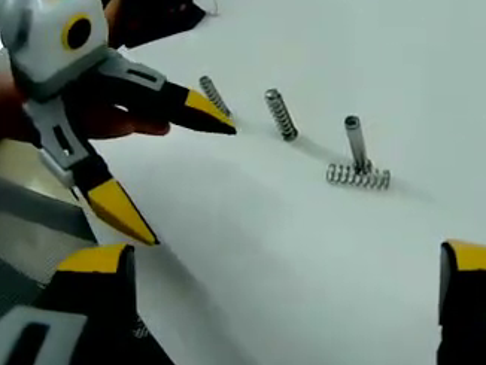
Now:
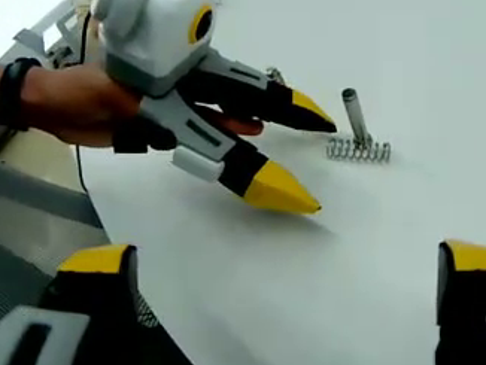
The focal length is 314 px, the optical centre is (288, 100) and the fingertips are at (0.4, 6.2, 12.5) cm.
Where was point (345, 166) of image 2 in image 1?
[344, 190]
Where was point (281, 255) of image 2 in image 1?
[277, 270]
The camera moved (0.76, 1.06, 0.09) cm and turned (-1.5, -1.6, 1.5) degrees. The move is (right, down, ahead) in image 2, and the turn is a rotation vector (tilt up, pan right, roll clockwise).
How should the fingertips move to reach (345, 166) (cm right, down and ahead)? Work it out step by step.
In image 1: (344, 190)
Lens distortion: too large to triangulate
Depth by eye ≈ 25.0 cm
Right of the camera = (x - centre x) · depth / focal length = (345 - 288) · 25.0 / 314 = 4.5 cm
Down from the camera = (y - centre y) · depth / focal length = (166 - 100) · 25.0 / 314 = 5.3 cm
From the fingertips = (right, down, depth) - fingertips = (4.5, 5.3, 25.0) - (0.4, 6.2, 12.5) = (4.1, -0.9, 12.5) cm
Would closing now pinch that exact spot? no
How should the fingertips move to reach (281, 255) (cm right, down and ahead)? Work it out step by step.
In image 1: (277, 270)
Lens distortion: too large to triangulate
Depth by eye ≈ 21.0 cm
Right of the camera ≈ -0.6 cm
Down from the camera ≈ 11.3 cm
From the fingertips = (right, down, depth) - fingertips = (-0.6, 11.3, 21.0) - (0.4, 6.2, 12.5) = (-1.0, 5.1, 8.5) cm
Would closing now pinch that exact spot? no
